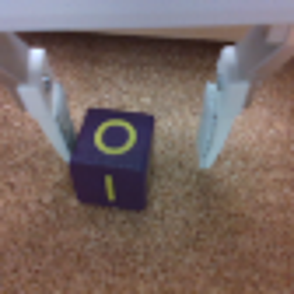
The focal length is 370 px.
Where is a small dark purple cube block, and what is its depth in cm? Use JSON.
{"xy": [110, 162], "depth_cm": 16.2}
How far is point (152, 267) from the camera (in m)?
0.166
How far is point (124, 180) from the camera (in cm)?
16.6
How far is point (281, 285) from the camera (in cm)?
16.2
